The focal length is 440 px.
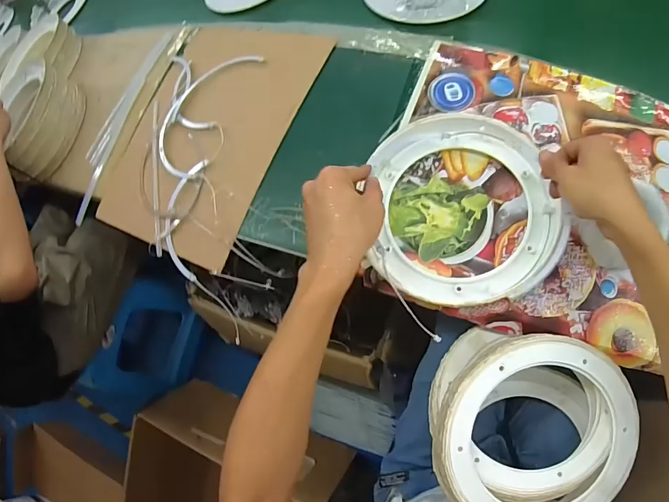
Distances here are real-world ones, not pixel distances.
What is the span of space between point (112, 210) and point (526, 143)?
1.934ft

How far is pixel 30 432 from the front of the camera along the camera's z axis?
4.470 feet

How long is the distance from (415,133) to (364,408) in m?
0.819

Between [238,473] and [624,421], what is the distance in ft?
1.238

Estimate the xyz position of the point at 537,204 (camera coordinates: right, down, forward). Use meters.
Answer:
(0.219, -0.054, 0.446)

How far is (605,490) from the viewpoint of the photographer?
1.092ft

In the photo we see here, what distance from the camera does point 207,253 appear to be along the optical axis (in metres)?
0.555

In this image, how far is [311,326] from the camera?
1.179 feet

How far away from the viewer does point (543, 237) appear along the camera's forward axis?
0.434 metres

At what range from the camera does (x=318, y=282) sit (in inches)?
14.36

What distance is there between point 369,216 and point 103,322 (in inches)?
31.13

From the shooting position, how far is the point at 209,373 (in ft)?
3.784

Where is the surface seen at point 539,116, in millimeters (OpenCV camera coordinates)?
(241, -171, 479)

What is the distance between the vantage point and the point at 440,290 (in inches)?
17.81

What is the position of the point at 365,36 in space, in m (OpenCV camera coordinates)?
(0.033, -0.307, 0.579)

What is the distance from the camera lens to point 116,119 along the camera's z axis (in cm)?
69.3
